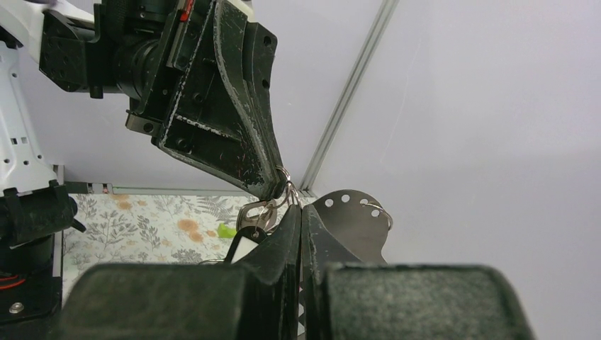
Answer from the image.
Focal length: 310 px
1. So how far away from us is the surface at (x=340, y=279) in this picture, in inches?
1.3 inches
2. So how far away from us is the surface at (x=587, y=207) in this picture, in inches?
21.7 inches
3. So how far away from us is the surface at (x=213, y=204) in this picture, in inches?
31.3 inches
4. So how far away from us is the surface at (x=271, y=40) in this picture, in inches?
8.2 inches
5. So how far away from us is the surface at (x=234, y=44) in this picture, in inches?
7.2 inches
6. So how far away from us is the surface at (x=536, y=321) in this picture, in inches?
23.6 inches
